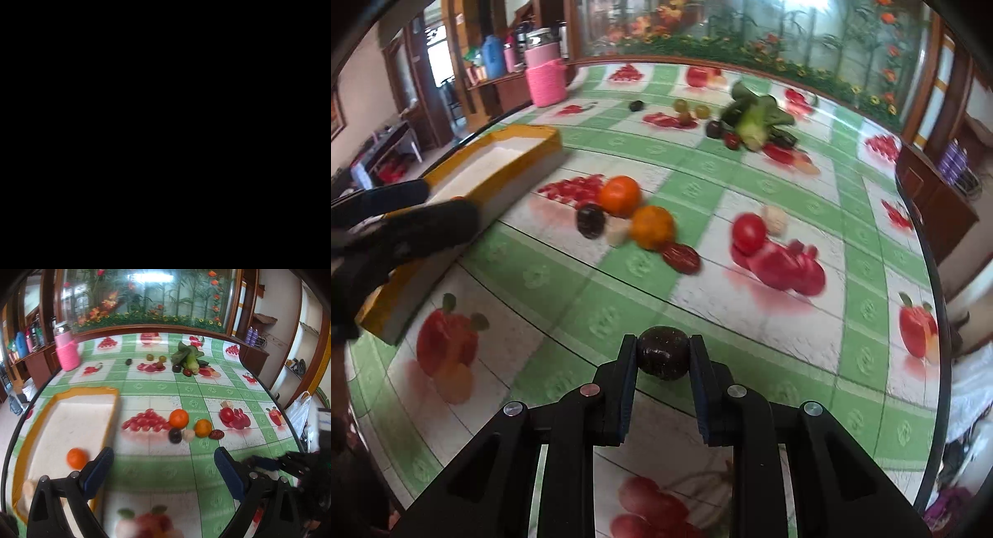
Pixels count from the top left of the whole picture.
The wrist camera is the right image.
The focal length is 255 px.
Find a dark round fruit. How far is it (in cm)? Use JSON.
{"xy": [663, 358], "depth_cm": 10.6}
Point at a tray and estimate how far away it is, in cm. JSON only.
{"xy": [505, 166], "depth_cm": 18.6}
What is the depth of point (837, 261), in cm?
18.9
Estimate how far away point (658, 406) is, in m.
0.129
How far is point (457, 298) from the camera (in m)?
0.161
